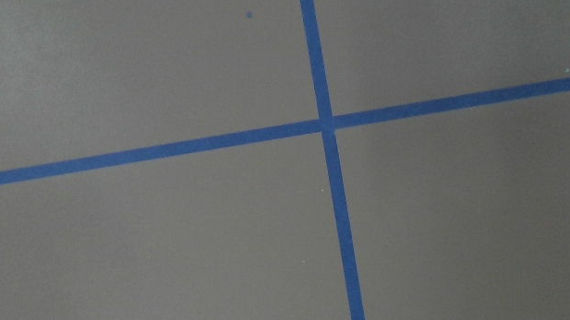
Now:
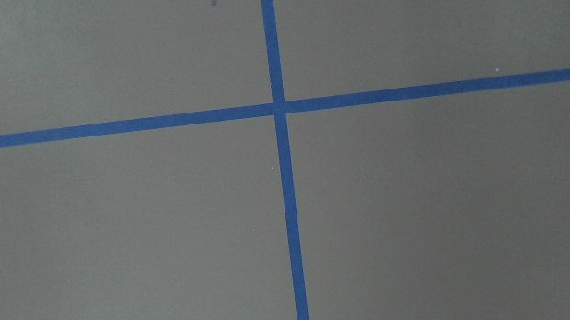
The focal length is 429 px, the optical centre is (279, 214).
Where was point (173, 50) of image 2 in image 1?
[206, 66]
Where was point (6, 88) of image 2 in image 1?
[22, 117]
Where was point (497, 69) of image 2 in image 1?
[567, 69]
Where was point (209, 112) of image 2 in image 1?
[248, 132]
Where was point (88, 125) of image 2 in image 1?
[114, 154]
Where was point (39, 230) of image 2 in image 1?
[60, 273]
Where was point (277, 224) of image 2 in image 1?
[331, 254]
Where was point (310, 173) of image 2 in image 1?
[366, 195]
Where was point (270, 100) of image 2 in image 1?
[316, 116]
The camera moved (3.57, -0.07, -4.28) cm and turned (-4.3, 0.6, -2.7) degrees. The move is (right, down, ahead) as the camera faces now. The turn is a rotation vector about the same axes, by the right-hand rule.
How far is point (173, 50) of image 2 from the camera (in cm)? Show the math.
In image 1: (206, 66)
Lens distortion: small
Corrected for the turn = (206, 66) rotated by (4.3, -0.6, 2.7) degrees = (207, 25)
Shift in x = 207 - 173 = 34 px
Pixels from centre = 207 - 279 = -72 px
Depth = (focal length * move right - pixels from centre * move ahead) / shift = (429 * 3.57 - (-72) * (-4.28)) / 34 = (1531.53 - 308.16) / 34 = 1223.37 / 34 = 36.0 cm
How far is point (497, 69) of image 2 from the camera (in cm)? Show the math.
In image 1: (567, 69)
Lens distortion: small
Corrected for the turn = (567, 69) rotated by (4.3, -0.6, 2.7) degrees = (576, 47)
Shift in x = 576 - 497 = 79 px
Pixels from centre = 576 - 279 = 297 px
Depth = (focal length * move right - pixels from centre * move ahead) / shift = (429 * 3.57 - 297 * (-4.28)) / 79 = (1531.53 - (-1271.16)) / 79 = 2802.69 / 79 = 35.5 cm
